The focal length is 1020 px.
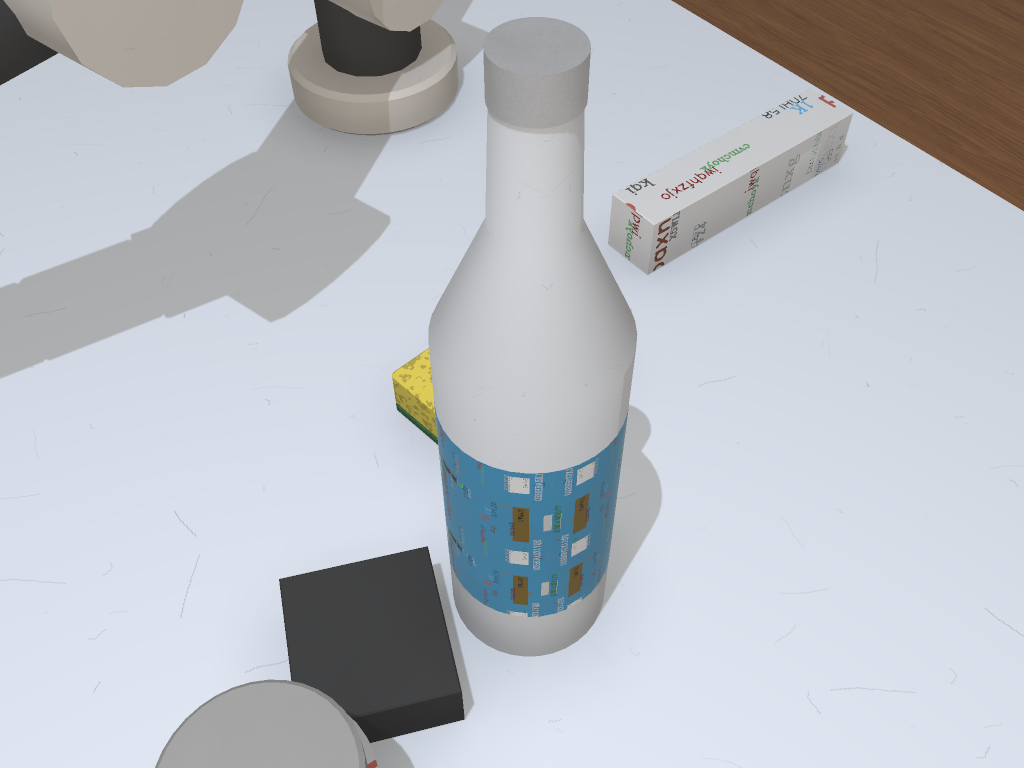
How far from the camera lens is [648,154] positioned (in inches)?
29.18

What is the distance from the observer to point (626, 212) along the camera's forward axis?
0.643 m

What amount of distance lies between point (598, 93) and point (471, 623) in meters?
0.465

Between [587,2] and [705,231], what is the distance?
0.317 m

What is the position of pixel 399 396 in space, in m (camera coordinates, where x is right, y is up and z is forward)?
(-0.063, -0.007, 0.571)

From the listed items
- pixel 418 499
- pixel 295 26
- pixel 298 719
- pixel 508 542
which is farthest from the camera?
pixel 295 26

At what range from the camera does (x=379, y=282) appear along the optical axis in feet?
2.150

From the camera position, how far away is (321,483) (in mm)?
553

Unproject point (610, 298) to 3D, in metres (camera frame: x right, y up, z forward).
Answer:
(0.034, 0.029, 0.347)

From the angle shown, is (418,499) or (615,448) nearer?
(615,448)

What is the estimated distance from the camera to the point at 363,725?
444mm

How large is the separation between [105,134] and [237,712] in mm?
536

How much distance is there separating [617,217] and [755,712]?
1.051 ft

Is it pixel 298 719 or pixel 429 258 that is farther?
pixel 429 258

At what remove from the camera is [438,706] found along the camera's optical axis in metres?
0.449

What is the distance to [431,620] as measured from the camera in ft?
1.525

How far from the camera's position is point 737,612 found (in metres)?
0.502

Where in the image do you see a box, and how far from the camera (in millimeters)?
(375, 642), 458 millimeters
